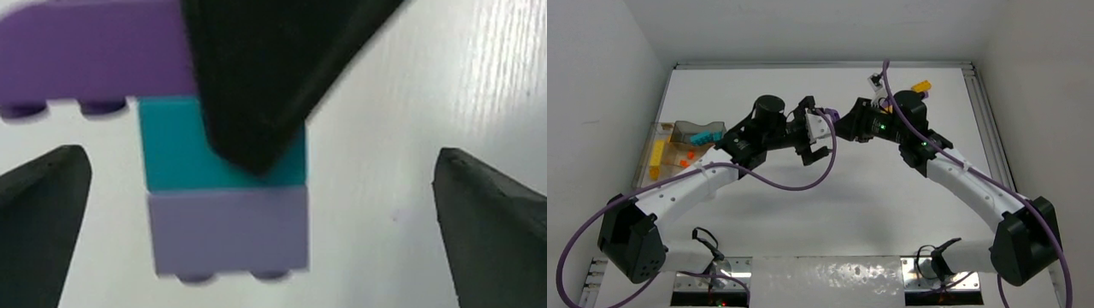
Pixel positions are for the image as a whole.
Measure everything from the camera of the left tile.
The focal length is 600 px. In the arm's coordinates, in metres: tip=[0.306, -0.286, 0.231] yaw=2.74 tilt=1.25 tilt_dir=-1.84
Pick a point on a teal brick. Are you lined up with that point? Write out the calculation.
Teal brick: at (174, 151)
Where the gripper would land if it went straight down: (258, 160)
Error right in the picture: about 0.001 m
Error up in the picture: about -0.007 m
Picture right, in the arm's axes = (cos(yaw), sin(yaw)) = (cos(2.74), sin(2.74)) = (-0.920, 0.391)
Picture up, in the arm's axes = (-sin(yaw), cos(yaw)) = (-0.391, -0.920)
Move = error right * picture right + error up * picture up = 0.001 * (-0.920, 0.391) + (-0.007) * (-0.391, -0.920) = (0.002, 0.007) m
Goal = tip + move = (0.306, -0.286) + (0.002, 0.007) = (0.308, -0.279) m
Distance to move = sqrt(0.002^2 + 0.007^2) = 0.007 m
Lined up (within 0.02 m)? 0.007 < 0.02, so yes
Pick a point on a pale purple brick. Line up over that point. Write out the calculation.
Pale purple brick: at (229, 232)
Where the gripper would land if it went straight down: (258, 160)
Error right in the picture: about 0.006 m (measured in the arm's xy plane; from this camera angle, the point appears left of the landing spot)
Error up in the picture: about -0.021 m
Picture right, in the arm's axes = (cos(yaw), sin(yaw)) = (cos(2.74), sin(2.74)) = (-0.920, 0.391)
Picture up, in the arm's axes = (-sin(yaw), cos(yaw)) = (-0.391, -0.920)
Move = error right * picture right + error up * picture up = 0.006 * (-0.920, 0.391) + (-0.021) * (-0.391, -0.920) = (0.003, 0.022) m
Goal = tip + move = (0.306, -0.286) + (0.003, 0.022) = (0.309, -0.264) m
Distance to move = sqrt(0.003^2 + 0.022^2) = 0.022 m
Already lined up (within 0.02 m)? 0.022 >= 0.02, so no
